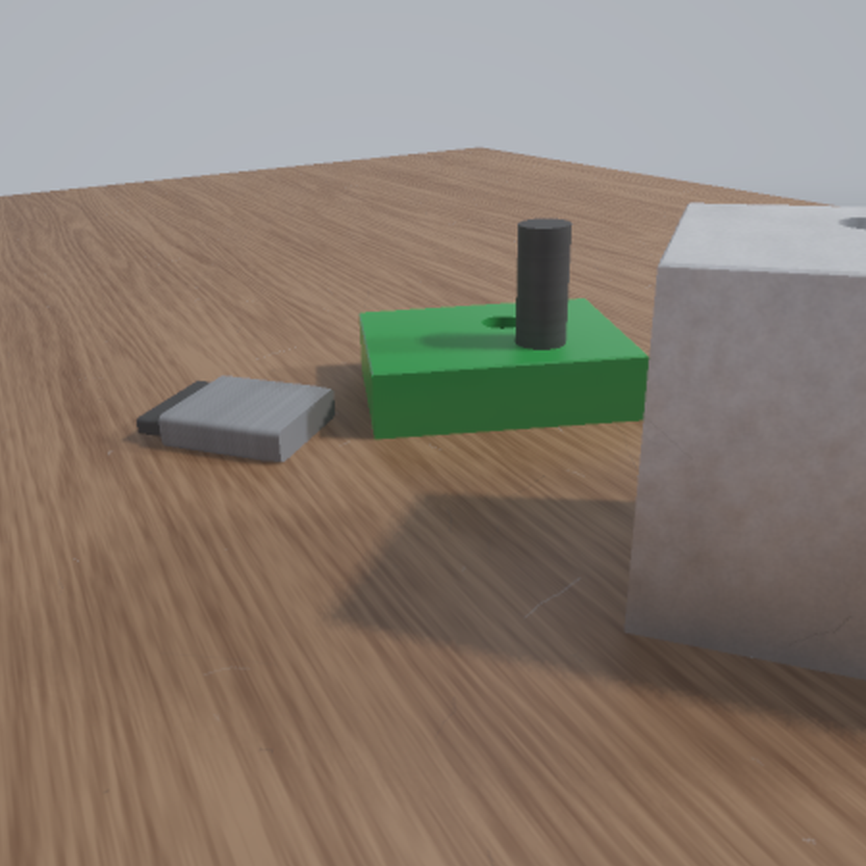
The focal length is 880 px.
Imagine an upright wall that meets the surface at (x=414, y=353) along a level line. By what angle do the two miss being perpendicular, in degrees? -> about 0 degrees
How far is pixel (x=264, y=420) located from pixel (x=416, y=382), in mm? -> about 42 mm
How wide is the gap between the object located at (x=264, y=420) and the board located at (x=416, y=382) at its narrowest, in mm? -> about 10 mm
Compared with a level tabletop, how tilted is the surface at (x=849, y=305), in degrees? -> about 90 degrees
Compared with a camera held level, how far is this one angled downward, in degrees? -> about 24 degrees
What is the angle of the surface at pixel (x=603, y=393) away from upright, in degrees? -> about 0 degrees
